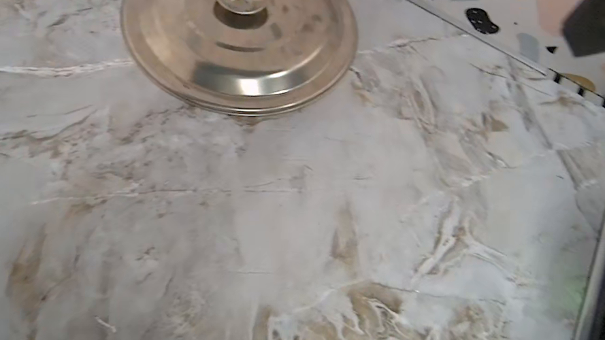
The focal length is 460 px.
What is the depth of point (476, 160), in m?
0.457
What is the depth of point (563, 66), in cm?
59.5
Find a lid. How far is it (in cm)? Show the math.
Location: (236, 22)
Edges: (122, 7), (356, 46)
Size in the image = √((356 − 122)² + (46 − 7)²) = 237 px
Actual size ≈ 25.9 cm
Distance = focal length × actual size ÷ size in the image = 460 × 25.9 ÷ 237 = 50.3 cm
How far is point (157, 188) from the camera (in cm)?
39.5
